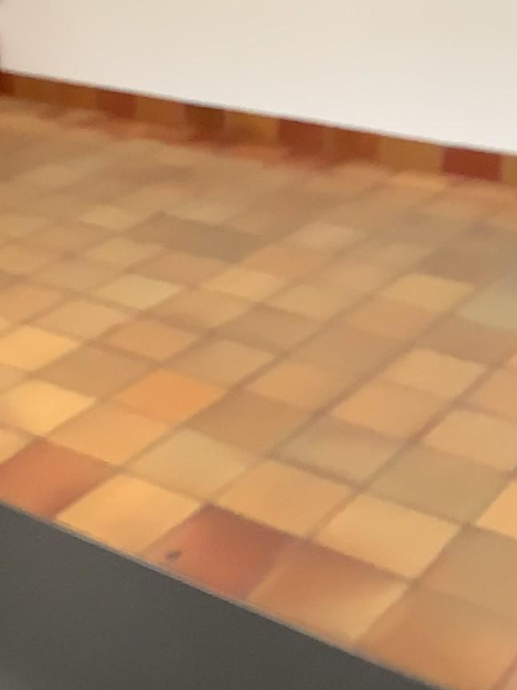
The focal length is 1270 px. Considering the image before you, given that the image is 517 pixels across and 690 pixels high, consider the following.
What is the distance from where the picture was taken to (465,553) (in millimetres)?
2620

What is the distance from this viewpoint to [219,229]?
433 cm

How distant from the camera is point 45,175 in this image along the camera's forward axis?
15.8 ft

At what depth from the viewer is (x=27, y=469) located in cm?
288

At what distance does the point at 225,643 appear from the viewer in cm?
235

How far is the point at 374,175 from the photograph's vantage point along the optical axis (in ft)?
16.0

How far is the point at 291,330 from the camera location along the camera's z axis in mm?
3593

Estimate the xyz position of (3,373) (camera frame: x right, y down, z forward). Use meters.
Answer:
(-0.67, 0.08, 3.31)

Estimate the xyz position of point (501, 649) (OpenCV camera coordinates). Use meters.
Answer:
(0.43, 0.55, 2.35)

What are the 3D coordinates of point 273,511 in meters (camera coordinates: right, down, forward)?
(0.03, 0.36, 2.75)

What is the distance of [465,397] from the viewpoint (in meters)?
3.25

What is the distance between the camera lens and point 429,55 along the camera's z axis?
4.86 m
